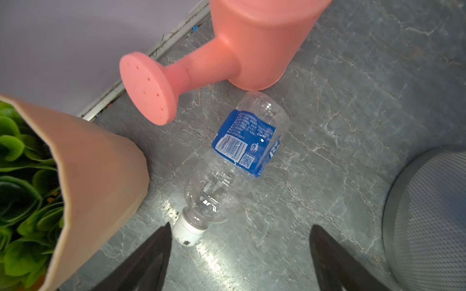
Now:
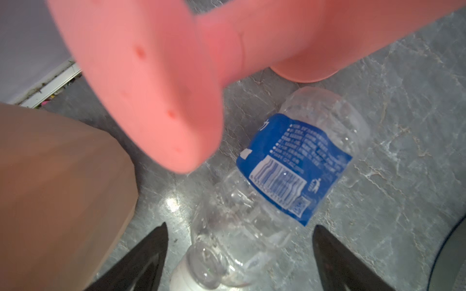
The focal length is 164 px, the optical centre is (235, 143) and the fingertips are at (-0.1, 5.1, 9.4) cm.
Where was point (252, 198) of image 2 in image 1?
[219, 162]
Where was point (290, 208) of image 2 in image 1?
[240, 162]
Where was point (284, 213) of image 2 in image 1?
[237, 165]
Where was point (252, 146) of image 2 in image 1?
[219, 131]
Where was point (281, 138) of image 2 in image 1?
[233, 123]
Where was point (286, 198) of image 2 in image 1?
[235, 155]
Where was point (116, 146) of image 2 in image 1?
[134, 145]
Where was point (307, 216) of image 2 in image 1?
[253, 167]
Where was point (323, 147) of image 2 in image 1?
[254, 122]
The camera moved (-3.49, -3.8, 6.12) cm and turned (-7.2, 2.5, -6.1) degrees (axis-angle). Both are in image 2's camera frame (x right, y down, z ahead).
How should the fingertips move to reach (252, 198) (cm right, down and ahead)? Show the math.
Same point in image 1: (219, 162)
Lens distortion: small
Corrected for the turn = (219, 162) rotated by (7.2, -2.5, 6.1) degrees = (211, 139)
Shift in y = 139 - 198 = -59 px
Pixels from centre = 139 - 143 = -4 px
Depth = (focal length · move down - pixels from centre · move ahead) / shift = (164 · (-3.8) - (-4) · 6.12) / (-59) = (-623.2 - (-24.48)) / (-59) = -598.72 / (-59) = 10.1 cm
Right of the camera ≈ 1.0 cm
Down from the camera ≈ 3.2 cm
From the fingertips = (right, down, depth) - fingertips = (1.0, 3.2, 10.1) - (-0.1, 5.1, 9.4) = (1.1, -1.9, 0.7) cm
Between the fingers? maybe
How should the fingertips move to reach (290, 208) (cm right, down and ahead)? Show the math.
Same point in image 1: (240, 162)
Lens distortion: small
Corrected for the turn = (240, 162) rotated by (7.2, -2.5, 6.1) degrees = (232, 141)
Shift in y = 141 - 208 = -67 px
Pixels from centre = 141 - 143 = -2 px
Depth = (focal length · move down - pixels from centre · move ahead) / shift = (164 · (-3.8) - (-2) · 6.12) / (-67) = (-623.2 - (-12.24)) / (-67) = -610.96 / (-67) = 9.1 cm
Right of the camera ≈ 3.0 cm
Down from the camera ≈ 3.4 cm
From the fingertips = (right, down, depth) - fingertips = (3.0, 3.4, 9.1) - (-0.1, 5.1, 9.4) = (3.1, -1.7, -0.3) cm
Between the fingers? maybe
